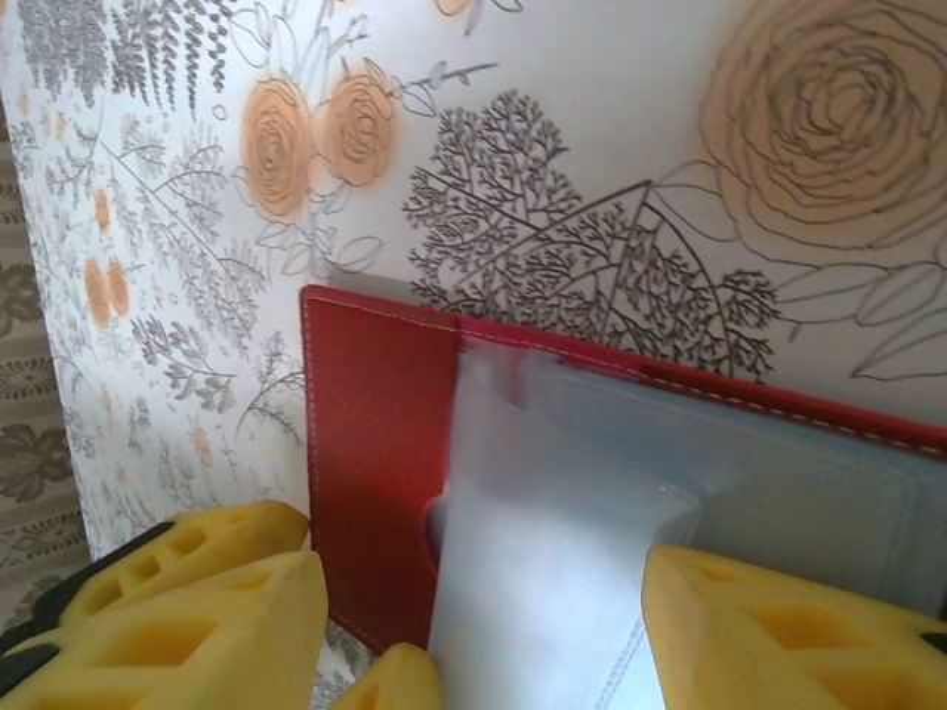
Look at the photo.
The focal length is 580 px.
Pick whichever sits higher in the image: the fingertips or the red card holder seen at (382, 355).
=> the red card holder seen at (382, 355)
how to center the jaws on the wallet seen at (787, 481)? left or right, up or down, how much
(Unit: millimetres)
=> right: 45 millimetres, up: 19 millimetres
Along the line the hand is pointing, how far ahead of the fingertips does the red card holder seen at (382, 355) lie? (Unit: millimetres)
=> 59 millimetres
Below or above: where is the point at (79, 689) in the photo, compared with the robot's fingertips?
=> below
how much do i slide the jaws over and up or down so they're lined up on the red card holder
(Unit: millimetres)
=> left: 24 millimetres, up: 12 millimetres
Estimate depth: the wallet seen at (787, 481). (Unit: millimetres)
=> 85 millimetres
